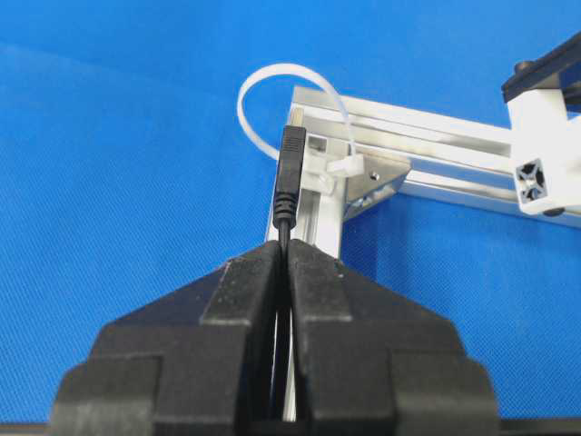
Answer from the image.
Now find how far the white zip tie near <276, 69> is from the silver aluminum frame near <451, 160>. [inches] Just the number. 4.1
